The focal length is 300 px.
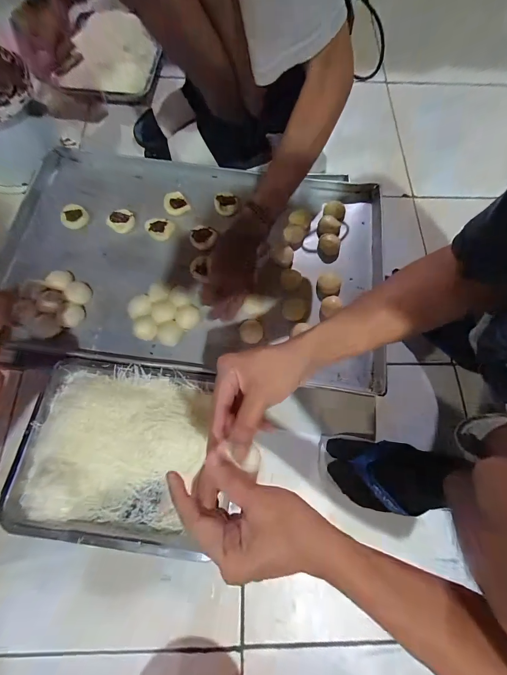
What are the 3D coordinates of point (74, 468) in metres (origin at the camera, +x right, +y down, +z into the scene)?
(-0.274, 0.200, 0.477)

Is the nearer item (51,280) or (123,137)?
(51,280)

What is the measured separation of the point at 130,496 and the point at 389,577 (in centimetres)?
39.0

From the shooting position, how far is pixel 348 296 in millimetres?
583

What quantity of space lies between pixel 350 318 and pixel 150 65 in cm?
88.9

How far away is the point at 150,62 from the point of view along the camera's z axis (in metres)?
0.749

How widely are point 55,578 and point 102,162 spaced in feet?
2.510

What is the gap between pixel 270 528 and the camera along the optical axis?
0.779 ft

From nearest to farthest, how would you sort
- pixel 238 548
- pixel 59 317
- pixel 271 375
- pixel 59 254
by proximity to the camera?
1. pixel 238 548
2. pixel 271 375
3. pixel 59 317
4. pixel 59 254

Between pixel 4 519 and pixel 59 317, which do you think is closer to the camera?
pixel 4 519

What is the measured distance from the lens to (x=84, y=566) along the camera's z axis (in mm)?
472

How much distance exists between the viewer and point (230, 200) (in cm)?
61.5

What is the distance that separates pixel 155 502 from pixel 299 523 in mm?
330

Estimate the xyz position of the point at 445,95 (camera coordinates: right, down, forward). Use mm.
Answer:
(536, -675, 794)

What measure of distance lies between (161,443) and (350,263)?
47.3cm

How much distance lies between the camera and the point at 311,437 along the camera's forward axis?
1.729 feet

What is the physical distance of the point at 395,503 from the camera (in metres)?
0.457

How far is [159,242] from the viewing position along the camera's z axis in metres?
0.595

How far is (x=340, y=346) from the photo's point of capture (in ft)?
1.052

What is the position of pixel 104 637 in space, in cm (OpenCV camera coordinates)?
(-20.9, 42.2, 44.6)

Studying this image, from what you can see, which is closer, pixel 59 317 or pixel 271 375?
pixel 271 375

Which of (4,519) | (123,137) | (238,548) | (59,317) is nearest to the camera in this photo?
(238,548)

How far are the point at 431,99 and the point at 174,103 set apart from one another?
0.703m
